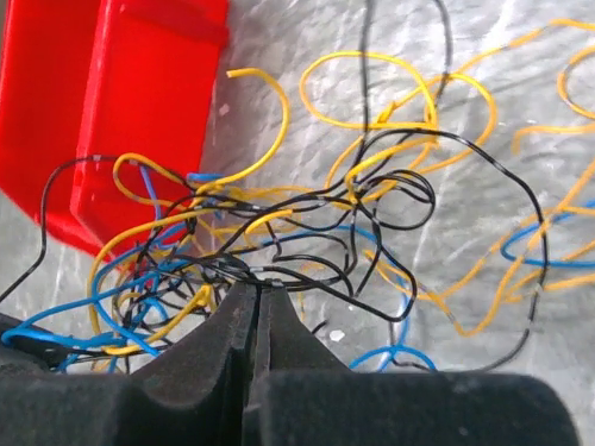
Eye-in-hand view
- is point (513, 76) further away than 10 centimeters from cam
(Y/N)
- Y
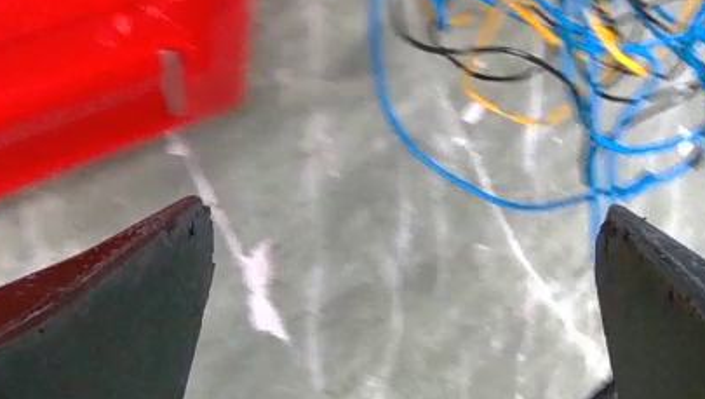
- is point (138, 262) further away than 30 centimeters from cam
(Y/N)
- N
